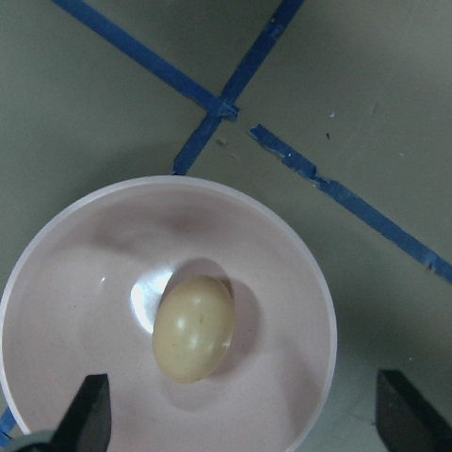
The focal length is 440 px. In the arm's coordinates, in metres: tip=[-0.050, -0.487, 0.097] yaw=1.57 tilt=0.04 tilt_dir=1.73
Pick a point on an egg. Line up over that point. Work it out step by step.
Egg: at (194, 327)
Spot straight below the gripper: (226, 329)
Gap right in the image ≈ -0.016 m
Gap up in the image ≈ 0.003 m
Image right, in the arm's axes = (cos(yaw), sin(yaw)) = (cos(1.57), sin(1.57)) = (0.001, 1.000)
Image up, in the arm's axes = (-sin(yaw), cos(yaw)) = (-1.000, 0.001)
Move = gap right · image right + gap up · image up = -0.016 · (0.001, 1.000) + 0.003 · (-1.000, 0.001) = (-0.003, -0.016) m
New position = tip + move = (-0.050, -0.487) + (-0.003, -0.016) = (-0.053, -0.503) m
Distance to move = √((-0.003)² + (-0.016)²) = 0.016 m
Lined up already (within 0.02 m)? 0.016 < 0.02, so yes
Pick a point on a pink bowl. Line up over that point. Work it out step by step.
Pink bowl: at (87, 284)
Spot straight below the gripper: (226, 329)
Gap right in the image ≈ -0.074 m
Gap up in the image ≈ 0.020 m
Image right, in the arm's axes = (cos(yaw), sin(yaw)) = (cos(1.57), sin(1.57)) = (0.001, 1.000)
Image up, in the arm's axes = (-sin(yaw), cos(yaw)) = (-1.000, 0.001)
Move = gap right · image right + gap up · image up = -0.074 · (0.001, 1.000) + 0.020 · (-1.000, 0.001) = (-0.020, -0.074) m
New position = tip + move = (-0.050, -0.487) + (-0.020, -0.074) = (-0.070, -0.561) m
Distance to move = √((-0.020)² + (-0.074)²) = 0.077 m
Lined up already (within 0.02 m)? 0.077 ≥ 0.02, so no
